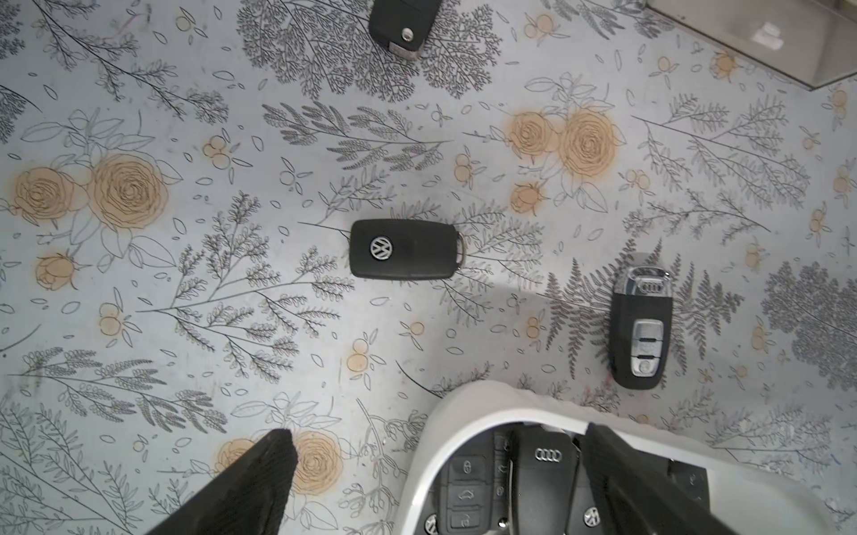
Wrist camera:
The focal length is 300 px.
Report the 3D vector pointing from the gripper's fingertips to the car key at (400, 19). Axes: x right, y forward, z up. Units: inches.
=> (-0.7, 2.8, 7.1)
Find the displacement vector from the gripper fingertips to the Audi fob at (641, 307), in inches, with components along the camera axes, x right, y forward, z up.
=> (5.4, 4.0, 1.1)
